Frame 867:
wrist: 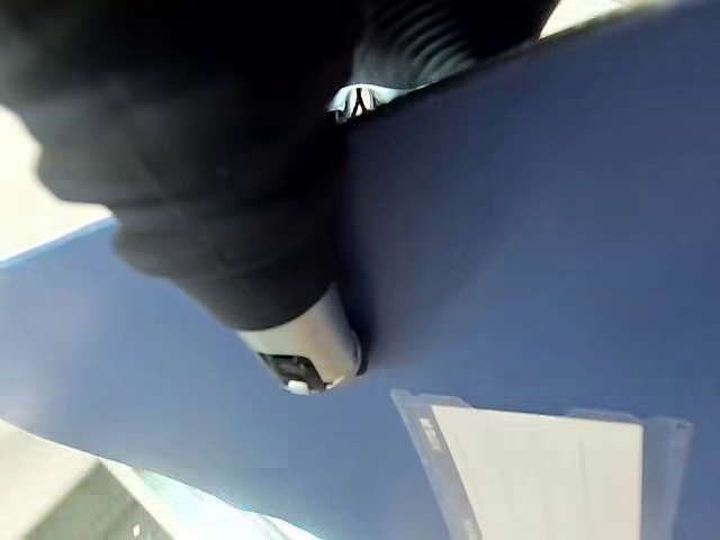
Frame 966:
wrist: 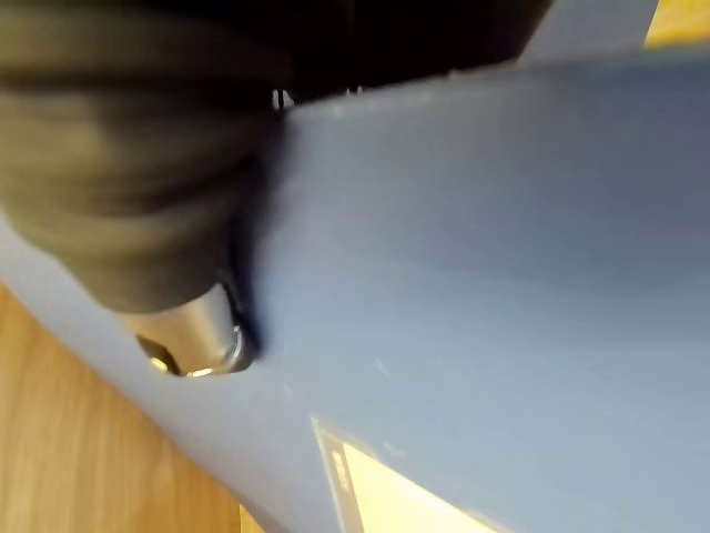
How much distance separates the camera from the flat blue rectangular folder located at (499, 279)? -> 6 cm.
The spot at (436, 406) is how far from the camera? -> 7 cm.
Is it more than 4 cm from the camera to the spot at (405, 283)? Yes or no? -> Yes.
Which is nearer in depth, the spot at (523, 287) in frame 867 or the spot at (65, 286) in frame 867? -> The spot at (523, 287) in frame 867.
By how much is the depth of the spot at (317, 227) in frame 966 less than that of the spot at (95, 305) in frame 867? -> 8 cm.
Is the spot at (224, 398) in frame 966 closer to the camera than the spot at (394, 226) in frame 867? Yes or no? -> No.
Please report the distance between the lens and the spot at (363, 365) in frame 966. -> 7 cm.
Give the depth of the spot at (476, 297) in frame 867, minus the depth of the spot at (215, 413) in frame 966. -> -4 cm.
